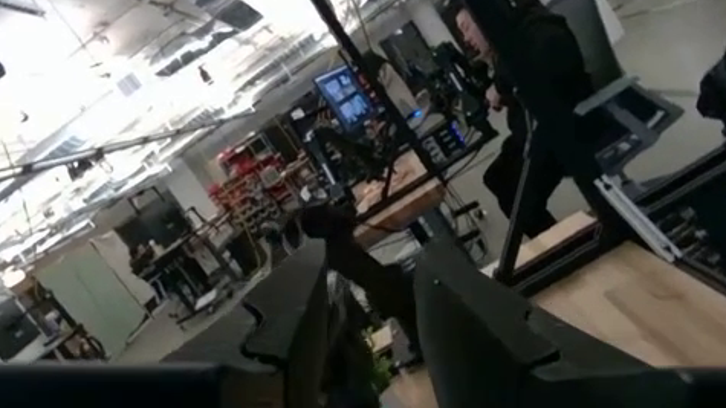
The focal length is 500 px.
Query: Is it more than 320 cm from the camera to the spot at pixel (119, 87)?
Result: yes
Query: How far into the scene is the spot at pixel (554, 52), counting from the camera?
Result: 198.6 cm
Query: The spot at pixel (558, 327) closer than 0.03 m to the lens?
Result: no
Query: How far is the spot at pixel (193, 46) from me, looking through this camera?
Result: 506.5 cm
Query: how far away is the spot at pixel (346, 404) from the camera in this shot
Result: 35.6 cm
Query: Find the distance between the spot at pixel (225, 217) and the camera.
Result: 524.0 cm
